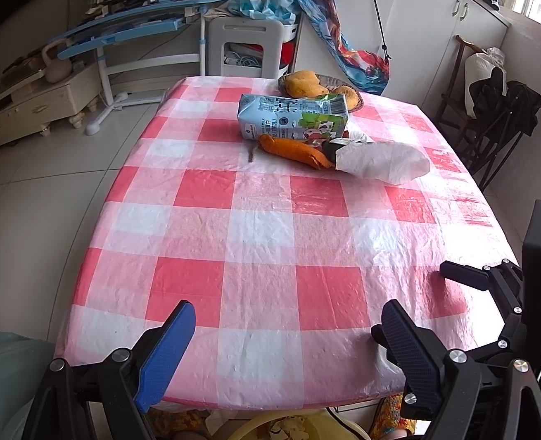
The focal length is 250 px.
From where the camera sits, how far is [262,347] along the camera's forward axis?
158 mm

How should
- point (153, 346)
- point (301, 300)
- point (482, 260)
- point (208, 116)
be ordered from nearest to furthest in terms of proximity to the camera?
point (153, 346)
point (301, 300)
point (482, 260)
point (208, 116)

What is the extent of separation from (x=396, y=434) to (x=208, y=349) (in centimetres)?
48.2

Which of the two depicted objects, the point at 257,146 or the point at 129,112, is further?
the point at 129,112

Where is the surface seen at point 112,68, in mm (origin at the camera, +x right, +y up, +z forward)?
(-869, 830, 1005)

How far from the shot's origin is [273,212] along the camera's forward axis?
0.774 feet

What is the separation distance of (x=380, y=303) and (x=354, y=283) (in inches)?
1.11

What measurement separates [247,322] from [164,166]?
192 millimetres

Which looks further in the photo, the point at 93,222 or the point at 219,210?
the point at 93,222

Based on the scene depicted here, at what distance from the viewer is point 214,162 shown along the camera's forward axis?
27.4cm

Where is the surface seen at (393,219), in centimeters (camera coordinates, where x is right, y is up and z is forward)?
(13.0, 0.2, 24.7)

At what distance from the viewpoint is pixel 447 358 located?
0.202 ft

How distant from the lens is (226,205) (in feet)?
0.776

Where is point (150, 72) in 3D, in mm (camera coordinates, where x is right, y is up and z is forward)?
(-746, 902, 1239)

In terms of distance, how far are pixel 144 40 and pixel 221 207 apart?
1.449 metres

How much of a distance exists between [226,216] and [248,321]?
9.8 centimetres

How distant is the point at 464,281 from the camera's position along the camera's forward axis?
0.574ft

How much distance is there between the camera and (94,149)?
95.8cm

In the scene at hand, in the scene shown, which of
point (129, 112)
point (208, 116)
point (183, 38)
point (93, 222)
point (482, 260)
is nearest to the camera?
point (482, 260)

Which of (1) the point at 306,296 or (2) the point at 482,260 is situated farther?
(2) the point at 482,260

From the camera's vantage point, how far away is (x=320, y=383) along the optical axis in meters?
0.143

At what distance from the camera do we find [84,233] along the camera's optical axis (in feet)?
2.262

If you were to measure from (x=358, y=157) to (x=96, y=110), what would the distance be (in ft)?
5.346
